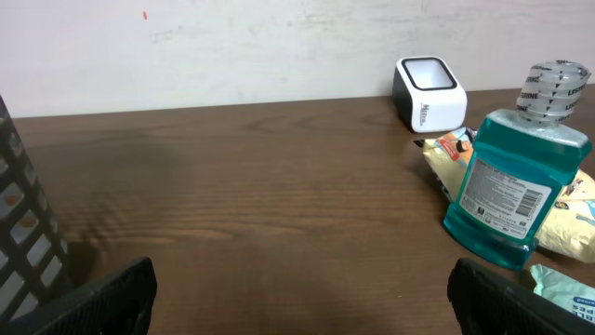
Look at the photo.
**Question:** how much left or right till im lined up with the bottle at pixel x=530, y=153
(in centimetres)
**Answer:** For the bottle at pixel x=530, y=153: 17.2cm to the right.

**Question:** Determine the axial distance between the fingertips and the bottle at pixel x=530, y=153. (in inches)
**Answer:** About 5.3in, forward only.

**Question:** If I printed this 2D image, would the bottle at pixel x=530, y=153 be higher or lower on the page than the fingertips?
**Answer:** In the 2D image, the bottle at pixel x=530, y=153 appears higher than the fingertips.

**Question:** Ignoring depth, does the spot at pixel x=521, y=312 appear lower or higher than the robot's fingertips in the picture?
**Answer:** The spot at pixel x=521, y=312 is lower in the picture.

